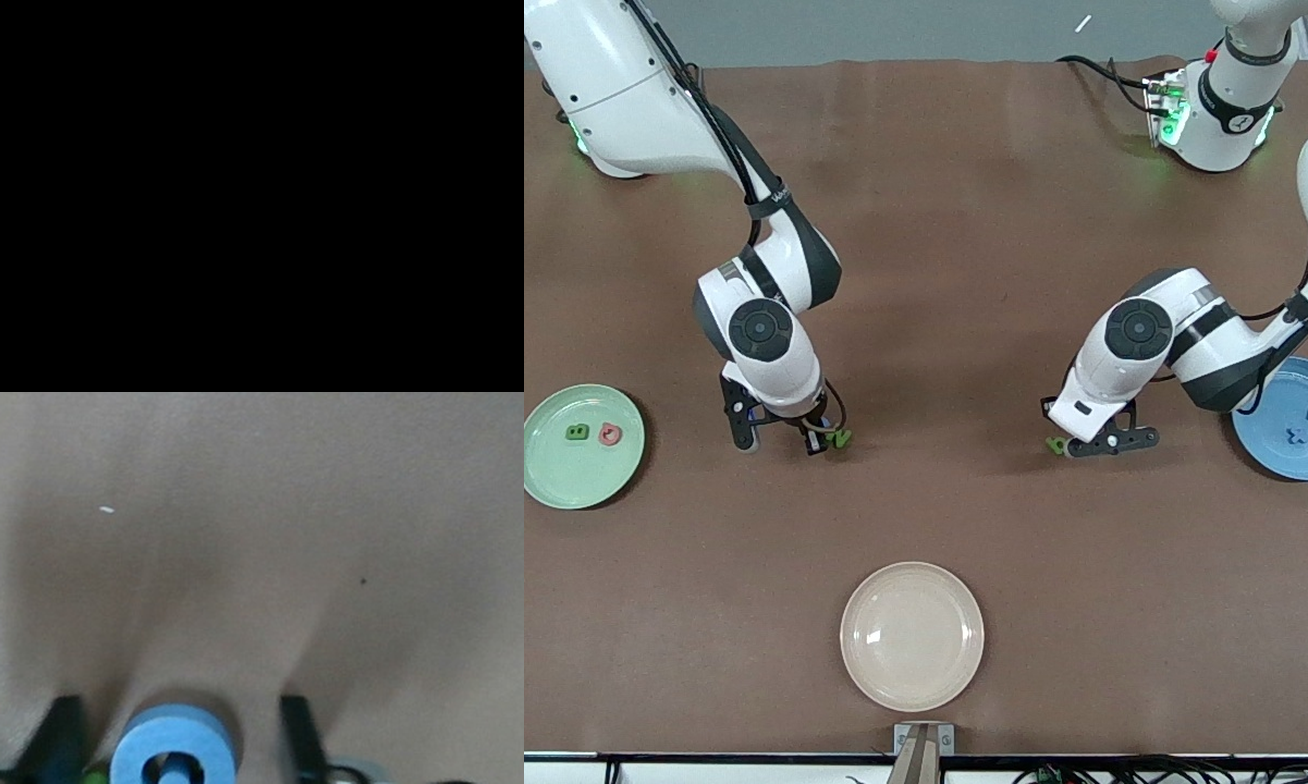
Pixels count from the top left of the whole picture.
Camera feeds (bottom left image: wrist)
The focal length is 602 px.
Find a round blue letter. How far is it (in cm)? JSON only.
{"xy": [176, 767], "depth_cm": 14.8}
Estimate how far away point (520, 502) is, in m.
0.146
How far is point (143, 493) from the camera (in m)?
0.147
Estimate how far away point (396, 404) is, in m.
0.143
